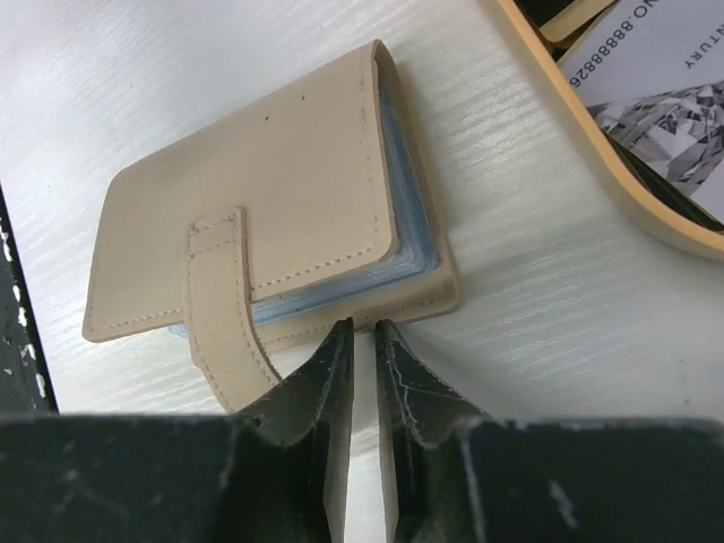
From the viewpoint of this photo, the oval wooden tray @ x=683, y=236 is 8.5 centimetres away.
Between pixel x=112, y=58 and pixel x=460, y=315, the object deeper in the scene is pixel x=112, y=58.
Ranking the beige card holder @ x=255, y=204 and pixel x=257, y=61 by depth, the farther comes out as pixel x=257, y=61.
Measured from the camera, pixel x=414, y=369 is 10.1 centimetres away.
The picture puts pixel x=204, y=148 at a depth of 14.9 centimetres.
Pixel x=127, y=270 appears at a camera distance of 14.6 centimetres.
